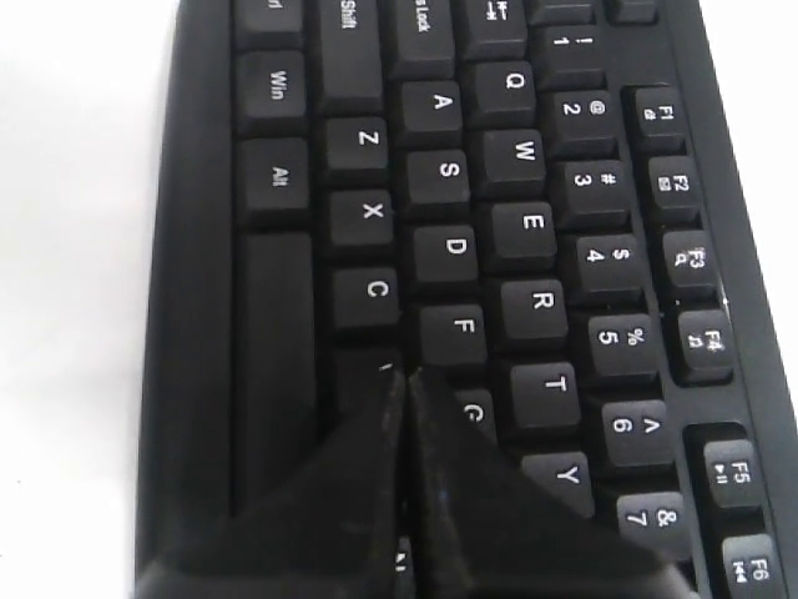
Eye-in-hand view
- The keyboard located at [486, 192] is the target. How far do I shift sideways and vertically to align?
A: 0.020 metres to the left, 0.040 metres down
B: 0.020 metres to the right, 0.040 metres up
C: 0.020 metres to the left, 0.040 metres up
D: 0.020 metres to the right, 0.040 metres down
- B
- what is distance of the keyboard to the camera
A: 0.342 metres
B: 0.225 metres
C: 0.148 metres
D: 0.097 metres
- C
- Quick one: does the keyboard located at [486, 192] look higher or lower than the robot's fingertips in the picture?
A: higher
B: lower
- A
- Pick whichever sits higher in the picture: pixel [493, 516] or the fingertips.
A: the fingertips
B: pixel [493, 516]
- A
